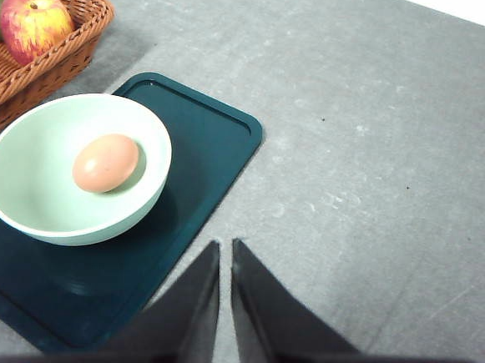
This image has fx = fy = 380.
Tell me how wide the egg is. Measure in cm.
About 5.7 centimetres, judging by the image.
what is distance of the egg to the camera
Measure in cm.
I'd say 30.7 centimetres.
